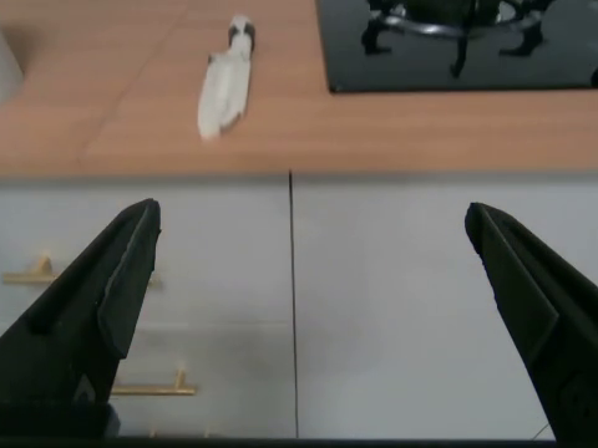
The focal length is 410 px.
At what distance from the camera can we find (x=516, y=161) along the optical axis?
30.2 centimetres

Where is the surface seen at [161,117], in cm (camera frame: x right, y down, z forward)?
(-11.2, -8.7, 32.7)

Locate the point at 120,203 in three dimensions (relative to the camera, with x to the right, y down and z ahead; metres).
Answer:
(-0.152, -0.017, 0.339)

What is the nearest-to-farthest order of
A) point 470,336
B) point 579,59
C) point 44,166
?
1. point 44,166
2. point 579,59
3. point 470,336

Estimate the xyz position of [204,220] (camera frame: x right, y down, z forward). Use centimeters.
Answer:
(-8.3, -0.3, 35.6)

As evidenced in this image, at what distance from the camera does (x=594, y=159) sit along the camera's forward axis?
0.305 metres

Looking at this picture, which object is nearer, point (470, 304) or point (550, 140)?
point (550, 140)

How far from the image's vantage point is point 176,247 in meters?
0.385

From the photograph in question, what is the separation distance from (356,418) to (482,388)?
0.222 meters

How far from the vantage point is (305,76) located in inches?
14.98

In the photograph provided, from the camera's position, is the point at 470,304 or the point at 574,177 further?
the point at 470,304

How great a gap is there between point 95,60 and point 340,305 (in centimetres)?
37.5

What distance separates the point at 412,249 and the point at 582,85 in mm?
209

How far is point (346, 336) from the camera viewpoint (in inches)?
20.64

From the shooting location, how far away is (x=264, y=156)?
296 millimetres

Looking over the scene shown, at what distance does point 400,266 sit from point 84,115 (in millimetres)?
321

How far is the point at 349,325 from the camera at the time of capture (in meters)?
0.502

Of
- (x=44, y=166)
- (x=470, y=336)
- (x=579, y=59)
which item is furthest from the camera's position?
(x=470, y=336)

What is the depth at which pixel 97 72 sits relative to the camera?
391mm

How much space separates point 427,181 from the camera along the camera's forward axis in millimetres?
322

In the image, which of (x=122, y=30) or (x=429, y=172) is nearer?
(x=429, y=172)

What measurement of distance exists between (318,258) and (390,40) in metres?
0.249

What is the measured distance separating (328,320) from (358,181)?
0.229 m
